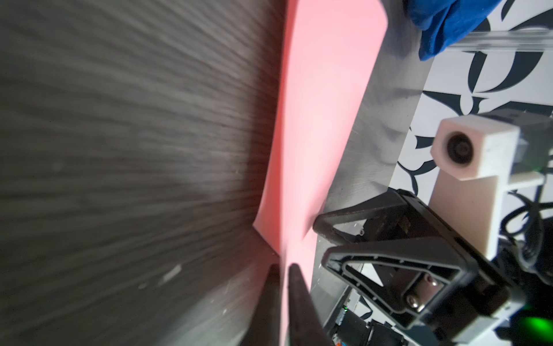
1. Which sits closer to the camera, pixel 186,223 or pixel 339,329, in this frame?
pixel 186,223
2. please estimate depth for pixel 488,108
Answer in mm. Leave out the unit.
580
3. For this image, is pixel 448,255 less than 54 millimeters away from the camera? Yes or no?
No.
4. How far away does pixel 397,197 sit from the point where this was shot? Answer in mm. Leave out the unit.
163
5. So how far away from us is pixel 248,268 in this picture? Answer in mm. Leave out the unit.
103
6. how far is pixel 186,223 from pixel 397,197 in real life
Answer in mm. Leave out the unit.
162
